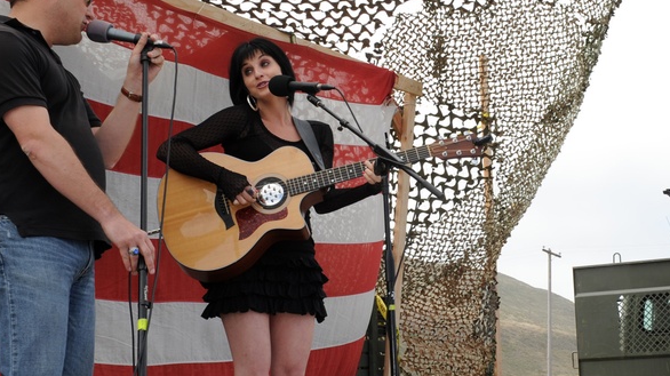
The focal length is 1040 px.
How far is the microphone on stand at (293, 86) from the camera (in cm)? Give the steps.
Endpoints: (272, 77), (334, 89)
Physical size ≈ 17.2 cm
Size in pixels = √((334 − 272)² + (89 − 77)²) = 63 px
Distance = focal length × physical size ÷ size in pixels = 1040 × 17.2 ÷ 63 = 283.9 cm
